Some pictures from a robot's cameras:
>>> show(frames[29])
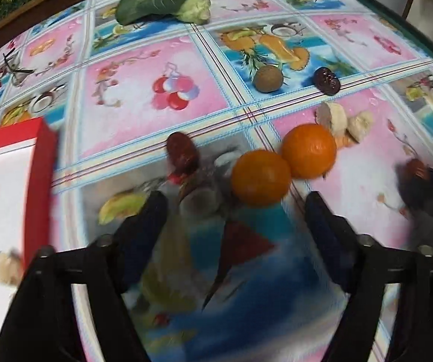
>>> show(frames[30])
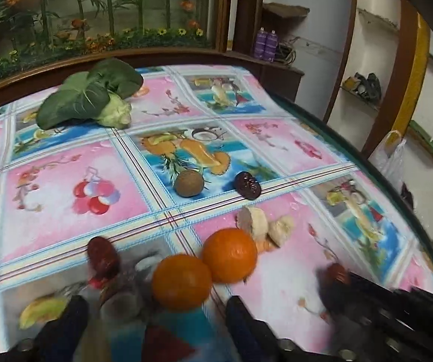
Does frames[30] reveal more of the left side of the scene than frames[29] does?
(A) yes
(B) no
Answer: B
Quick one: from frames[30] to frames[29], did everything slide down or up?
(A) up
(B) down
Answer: A
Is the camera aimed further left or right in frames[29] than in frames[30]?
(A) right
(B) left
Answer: B
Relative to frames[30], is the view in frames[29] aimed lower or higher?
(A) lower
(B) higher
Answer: A
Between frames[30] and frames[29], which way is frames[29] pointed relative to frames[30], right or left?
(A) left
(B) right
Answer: A
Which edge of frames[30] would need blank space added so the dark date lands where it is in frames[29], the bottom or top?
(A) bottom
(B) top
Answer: A
